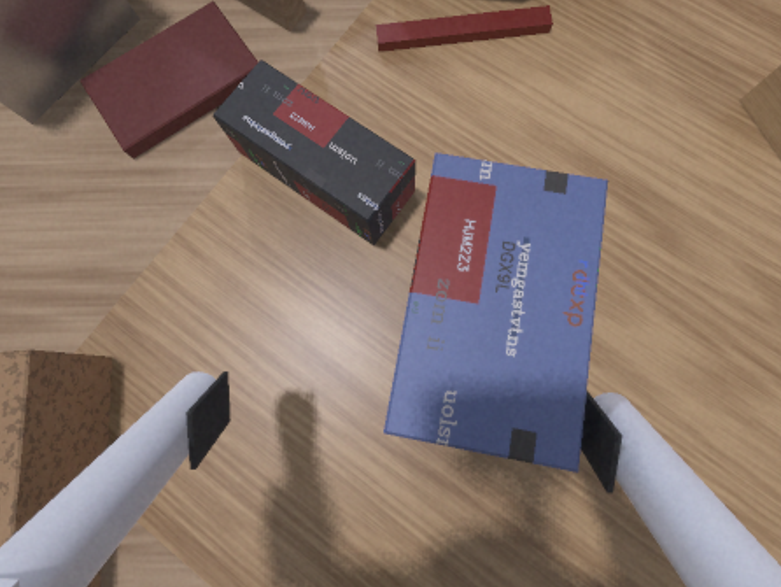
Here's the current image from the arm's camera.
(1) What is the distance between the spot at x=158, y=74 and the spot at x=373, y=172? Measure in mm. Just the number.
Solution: 132
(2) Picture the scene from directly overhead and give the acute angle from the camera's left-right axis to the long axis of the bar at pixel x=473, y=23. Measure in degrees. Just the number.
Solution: 6
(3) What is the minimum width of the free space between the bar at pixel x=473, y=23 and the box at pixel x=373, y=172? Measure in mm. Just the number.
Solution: 53
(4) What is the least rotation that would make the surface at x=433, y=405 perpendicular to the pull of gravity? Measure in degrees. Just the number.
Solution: 0
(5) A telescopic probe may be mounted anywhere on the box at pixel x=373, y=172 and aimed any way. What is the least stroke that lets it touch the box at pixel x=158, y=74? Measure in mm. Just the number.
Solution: 18
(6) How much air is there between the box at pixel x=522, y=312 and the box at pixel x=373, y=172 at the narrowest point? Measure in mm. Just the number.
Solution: 19
